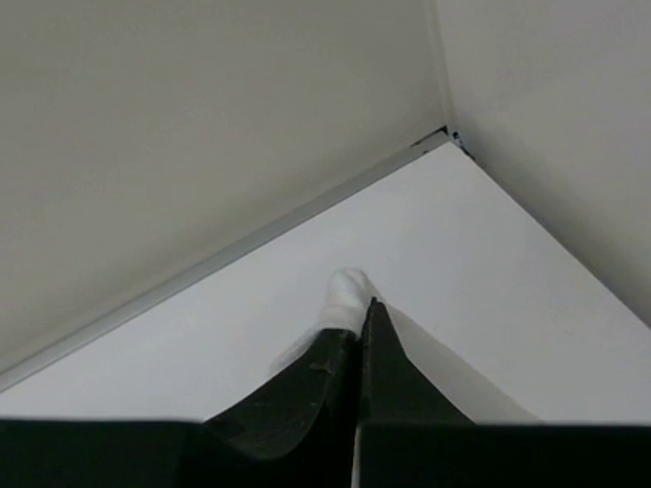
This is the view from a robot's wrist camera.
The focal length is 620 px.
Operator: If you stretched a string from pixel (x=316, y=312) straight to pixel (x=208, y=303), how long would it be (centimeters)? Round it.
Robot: about 13 centimeters
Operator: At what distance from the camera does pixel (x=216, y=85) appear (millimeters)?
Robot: about 601 millimeters
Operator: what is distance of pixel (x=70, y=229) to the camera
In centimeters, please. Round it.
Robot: about 64 centimeters
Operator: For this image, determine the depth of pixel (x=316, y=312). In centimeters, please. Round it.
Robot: about 64 centimeters
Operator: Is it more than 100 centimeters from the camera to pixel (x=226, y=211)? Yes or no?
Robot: no
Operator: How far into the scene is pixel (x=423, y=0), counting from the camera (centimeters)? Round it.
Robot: about 63 centimeters
